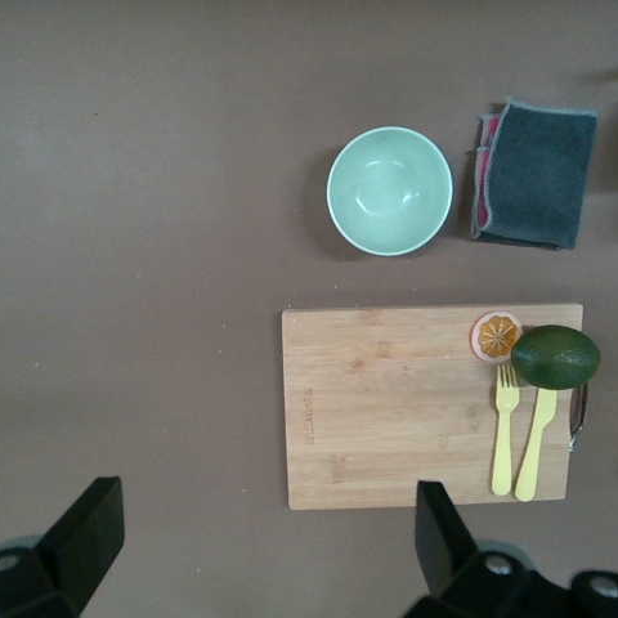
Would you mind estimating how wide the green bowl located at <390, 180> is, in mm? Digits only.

121

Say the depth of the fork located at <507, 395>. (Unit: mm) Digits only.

553

